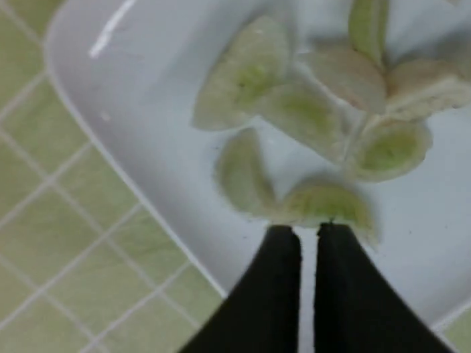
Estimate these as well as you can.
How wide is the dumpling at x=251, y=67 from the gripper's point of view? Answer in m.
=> 0.027 metres.
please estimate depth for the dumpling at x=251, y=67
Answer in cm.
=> 27.9 centimetres.
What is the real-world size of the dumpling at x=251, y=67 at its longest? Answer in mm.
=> 59 millimetres.
